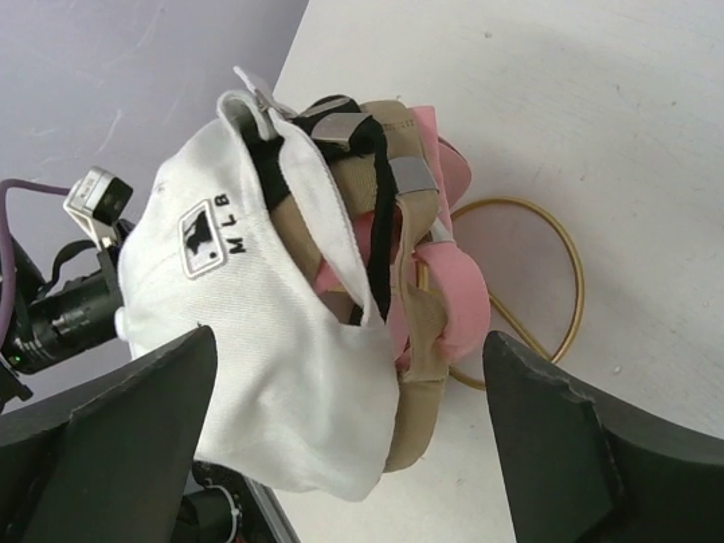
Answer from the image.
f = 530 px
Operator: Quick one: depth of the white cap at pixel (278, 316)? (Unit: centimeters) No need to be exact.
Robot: Approximately 19 centimeters
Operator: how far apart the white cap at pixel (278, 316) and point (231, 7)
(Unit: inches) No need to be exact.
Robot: Approximately 21 inches
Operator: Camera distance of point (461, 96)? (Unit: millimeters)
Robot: Approximately 425 millimeters
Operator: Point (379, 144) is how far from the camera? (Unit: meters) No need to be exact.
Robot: Approximately 0.20 meters
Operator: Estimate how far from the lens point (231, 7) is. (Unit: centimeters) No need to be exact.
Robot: Approximately 60 centimeters
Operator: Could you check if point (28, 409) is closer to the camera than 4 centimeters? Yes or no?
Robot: No
